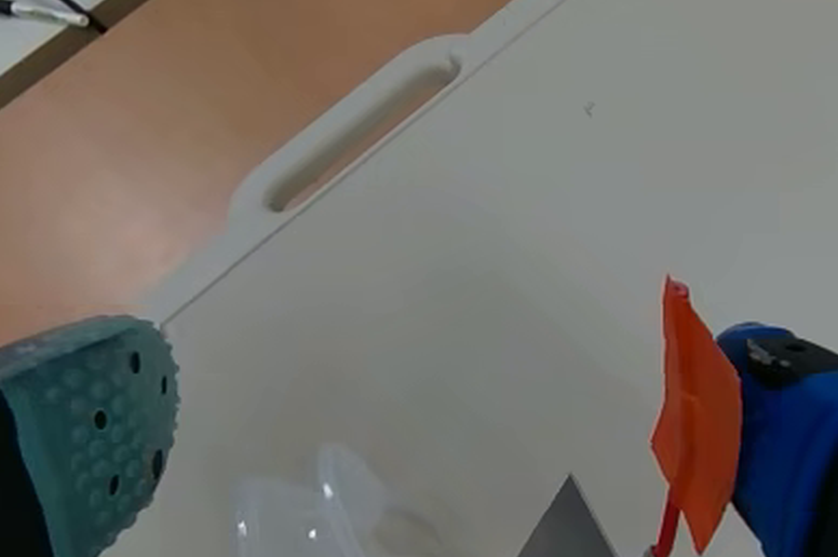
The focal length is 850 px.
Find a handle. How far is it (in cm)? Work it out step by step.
Location: (426, 68)
Opposite edges: (235, 223), (464, 40)
Apparent size = √((464 - 235)² + (223 - 40)²) = 293 px
Physical size ≈ 13.1 cm
Depth = focal length · physical size / apparent size = 850 · 13.1 / 293 = 38.0 cm
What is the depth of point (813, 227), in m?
0.319
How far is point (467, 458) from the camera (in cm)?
30.2
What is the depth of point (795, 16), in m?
0.362
